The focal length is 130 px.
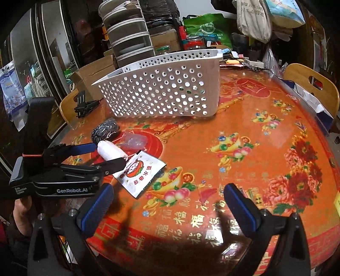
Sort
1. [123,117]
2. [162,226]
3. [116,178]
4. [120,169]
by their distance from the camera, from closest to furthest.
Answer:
[162,226], [120,169], [116,178], [123,117]

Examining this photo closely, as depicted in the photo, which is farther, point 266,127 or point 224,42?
point 224,42

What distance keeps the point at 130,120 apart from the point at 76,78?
41.1 centimetres

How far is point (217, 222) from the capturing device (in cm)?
11.9

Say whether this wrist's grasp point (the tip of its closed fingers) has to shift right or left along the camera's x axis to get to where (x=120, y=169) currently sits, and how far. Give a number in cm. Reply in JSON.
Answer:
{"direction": "left", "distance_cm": 6.7}

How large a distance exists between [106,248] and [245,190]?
192 mm

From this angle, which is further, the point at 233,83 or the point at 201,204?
the point at 233,83

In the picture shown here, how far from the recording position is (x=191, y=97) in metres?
0.22

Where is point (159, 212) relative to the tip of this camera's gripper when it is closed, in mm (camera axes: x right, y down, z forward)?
(-14, 45, 15)

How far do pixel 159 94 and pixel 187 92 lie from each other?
53mm

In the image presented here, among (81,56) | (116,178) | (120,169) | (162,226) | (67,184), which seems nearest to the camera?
(67,184)

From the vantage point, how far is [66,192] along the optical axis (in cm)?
10.0

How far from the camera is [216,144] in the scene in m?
0.20

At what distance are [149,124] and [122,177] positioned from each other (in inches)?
5.60

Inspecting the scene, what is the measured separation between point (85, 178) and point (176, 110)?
0.20 meters

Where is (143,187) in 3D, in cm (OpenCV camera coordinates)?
(-3.3, 5.4, 16.1)

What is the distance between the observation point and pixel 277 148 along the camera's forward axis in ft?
0.53

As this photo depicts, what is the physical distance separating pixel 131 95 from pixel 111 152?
123 mm

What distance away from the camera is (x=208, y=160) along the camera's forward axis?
183mm

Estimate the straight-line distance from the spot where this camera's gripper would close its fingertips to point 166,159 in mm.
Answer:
75

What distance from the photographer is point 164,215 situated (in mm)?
140

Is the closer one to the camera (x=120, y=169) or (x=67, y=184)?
(x=67, y=184)

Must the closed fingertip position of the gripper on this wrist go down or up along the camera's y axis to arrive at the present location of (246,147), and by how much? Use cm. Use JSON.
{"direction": "up", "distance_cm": 3.4}

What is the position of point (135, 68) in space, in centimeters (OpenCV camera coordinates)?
(-11.4, -26.7, 38.0)

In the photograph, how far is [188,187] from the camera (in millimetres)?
160

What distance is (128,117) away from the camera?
330mm

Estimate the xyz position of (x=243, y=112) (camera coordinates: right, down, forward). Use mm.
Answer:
(160, -71, 242)
